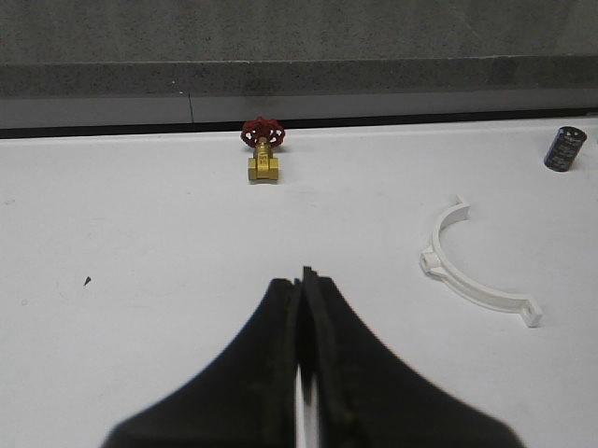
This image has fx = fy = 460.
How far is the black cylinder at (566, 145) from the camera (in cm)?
50.9
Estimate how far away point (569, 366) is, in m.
0.366
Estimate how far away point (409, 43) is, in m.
0.564
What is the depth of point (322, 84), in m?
0.559
